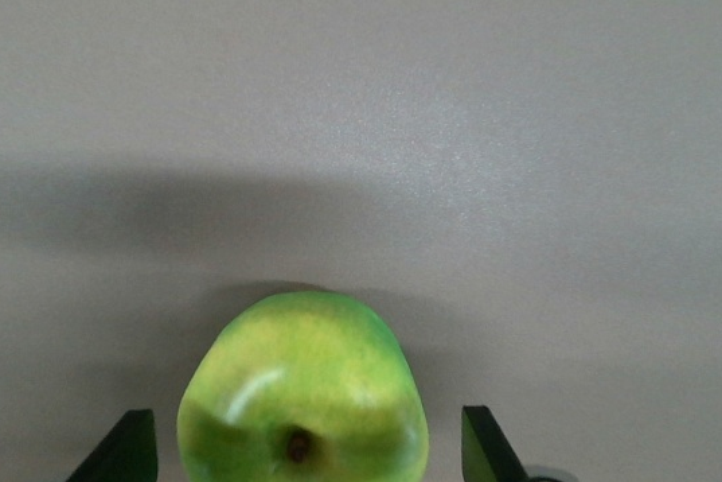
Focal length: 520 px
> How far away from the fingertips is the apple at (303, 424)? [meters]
It measures 0.012 meters.
